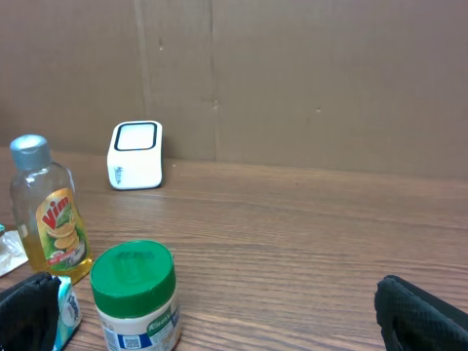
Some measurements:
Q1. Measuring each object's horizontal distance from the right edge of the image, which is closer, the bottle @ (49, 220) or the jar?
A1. the jar

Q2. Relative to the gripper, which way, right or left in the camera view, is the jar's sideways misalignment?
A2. left

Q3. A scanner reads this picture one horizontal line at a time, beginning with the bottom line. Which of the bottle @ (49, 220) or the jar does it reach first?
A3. the jar

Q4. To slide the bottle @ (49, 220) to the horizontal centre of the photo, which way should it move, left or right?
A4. right

